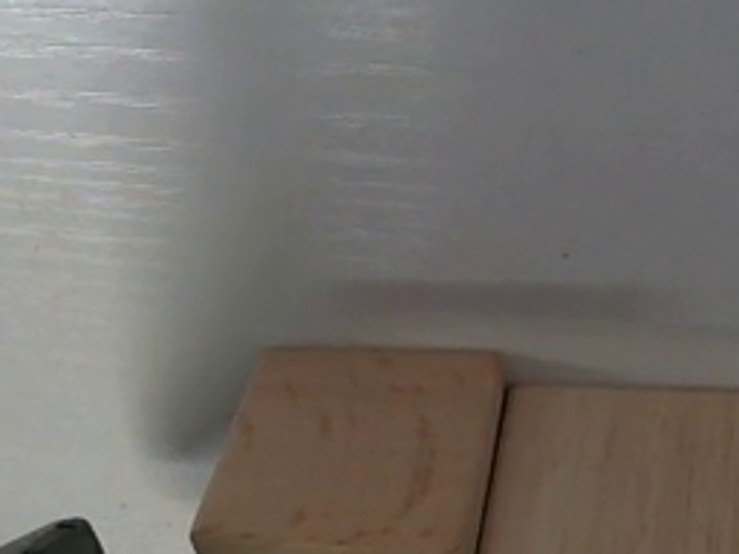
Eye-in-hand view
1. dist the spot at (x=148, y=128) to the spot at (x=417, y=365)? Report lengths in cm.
4.0 centimeters
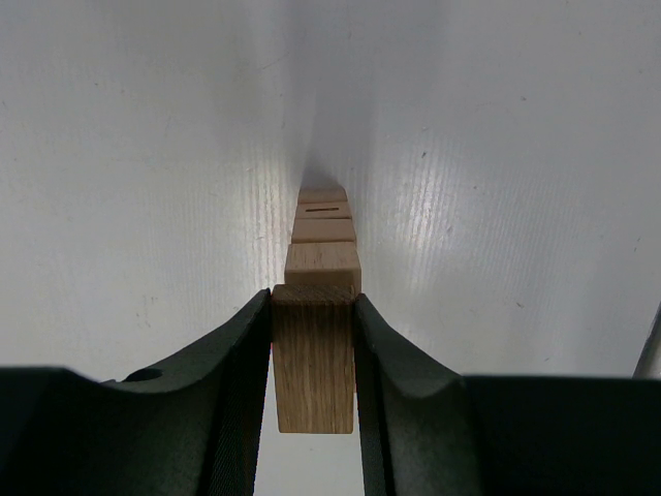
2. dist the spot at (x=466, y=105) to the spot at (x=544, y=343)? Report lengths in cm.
19.5 centimeters
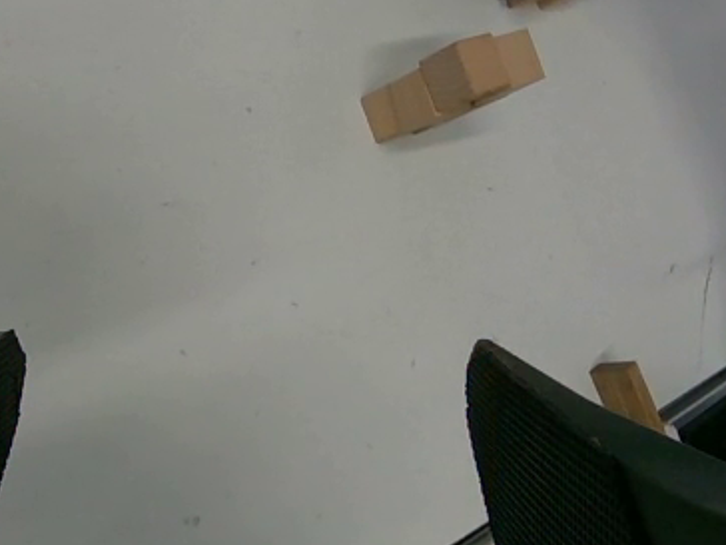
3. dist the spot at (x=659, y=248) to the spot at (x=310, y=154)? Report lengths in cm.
32.3 centimeters
